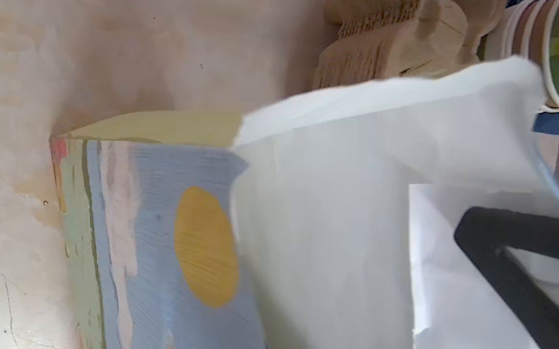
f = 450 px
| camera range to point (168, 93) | 36.3 cm. |
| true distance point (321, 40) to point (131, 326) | 34.9 cm. |
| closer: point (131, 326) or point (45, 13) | Point (131, 326). |
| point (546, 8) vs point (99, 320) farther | Point (546, 8). |
